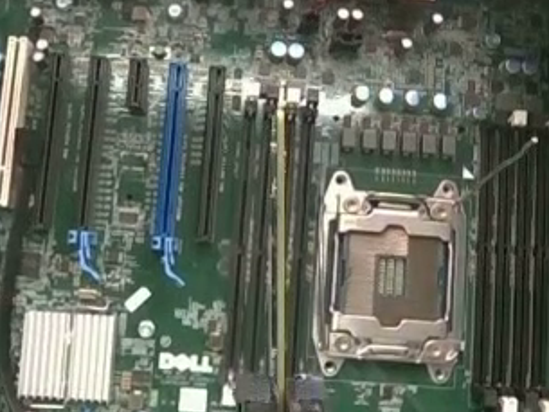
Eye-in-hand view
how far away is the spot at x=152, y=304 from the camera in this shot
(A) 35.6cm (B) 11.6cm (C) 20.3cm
A
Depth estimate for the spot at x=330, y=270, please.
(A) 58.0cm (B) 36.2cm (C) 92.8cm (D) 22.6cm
B
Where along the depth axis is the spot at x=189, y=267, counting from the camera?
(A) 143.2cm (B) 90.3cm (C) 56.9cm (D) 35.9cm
D
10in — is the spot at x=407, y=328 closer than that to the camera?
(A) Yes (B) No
B
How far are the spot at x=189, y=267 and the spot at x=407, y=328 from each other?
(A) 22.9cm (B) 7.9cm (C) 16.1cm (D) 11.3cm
D
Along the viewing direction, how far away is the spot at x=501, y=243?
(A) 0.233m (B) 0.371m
B
